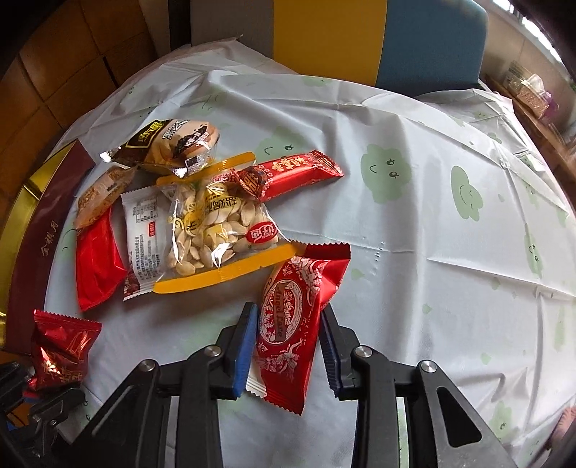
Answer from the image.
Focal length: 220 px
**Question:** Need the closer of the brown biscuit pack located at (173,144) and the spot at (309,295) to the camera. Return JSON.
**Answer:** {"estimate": "spot at (309,295)"}

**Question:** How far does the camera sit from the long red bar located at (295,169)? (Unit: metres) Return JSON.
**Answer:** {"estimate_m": 0.145}

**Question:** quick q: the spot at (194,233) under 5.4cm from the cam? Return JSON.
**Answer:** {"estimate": false}

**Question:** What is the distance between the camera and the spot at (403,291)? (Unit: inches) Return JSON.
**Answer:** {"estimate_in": 5.0}

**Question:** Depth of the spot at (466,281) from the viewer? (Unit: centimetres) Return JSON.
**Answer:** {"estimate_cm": 12.6}

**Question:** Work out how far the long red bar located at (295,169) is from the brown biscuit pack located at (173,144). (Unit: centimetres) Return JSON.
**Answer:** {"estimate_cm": 9.5}

